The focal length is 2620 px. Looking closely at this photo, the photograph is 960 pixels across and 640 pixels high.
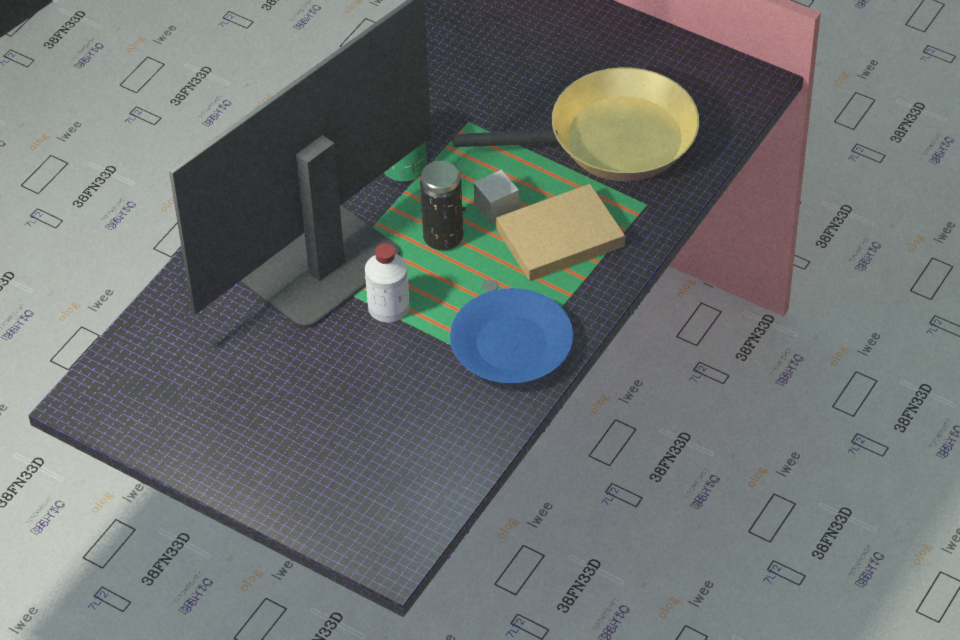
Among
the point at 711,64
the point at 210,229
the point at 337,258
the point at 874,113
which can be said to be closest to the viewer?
the point at 210,229

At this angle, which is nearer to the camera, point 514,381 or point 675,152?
point 514,381

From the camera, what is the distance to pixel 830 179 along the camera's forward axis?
5073mm

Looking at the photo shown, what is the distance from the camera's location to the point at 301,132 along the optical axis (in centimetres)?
388.6

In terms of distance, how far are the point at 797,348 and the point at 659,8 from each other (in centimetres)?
73.1

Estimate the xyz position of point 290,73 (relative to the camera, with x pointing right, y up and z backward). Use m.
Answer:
(-0.383, 0.498, -5.290)

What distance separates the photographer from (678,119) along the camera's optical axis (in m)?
4.313

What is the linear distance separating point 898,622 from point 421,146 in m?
1.144

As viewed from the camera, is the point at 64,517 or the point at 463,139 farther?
the point at 64,517

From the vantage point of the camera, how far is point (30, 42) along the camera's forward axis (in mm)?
5363

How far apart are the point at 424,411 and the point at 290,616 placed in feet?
2.196

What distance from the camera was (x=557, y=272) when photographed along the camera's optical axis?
162.00 inches

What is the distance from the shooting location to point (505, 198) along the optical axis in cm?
415.6

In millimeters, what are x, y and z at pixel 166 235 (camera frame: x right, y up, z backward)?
(-600, 162, -5015)

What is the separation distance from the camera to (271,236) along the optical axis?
3978 millimetres

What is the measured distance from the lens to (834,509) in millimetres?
4571

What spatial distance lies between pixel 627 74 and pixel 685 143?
0.170m

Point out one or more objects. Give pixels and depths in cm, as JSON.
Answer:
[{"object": "jar", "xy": [441, 205], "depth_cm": 406.1}, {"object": "pan", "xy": [613, 124], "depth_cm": 431.5}]
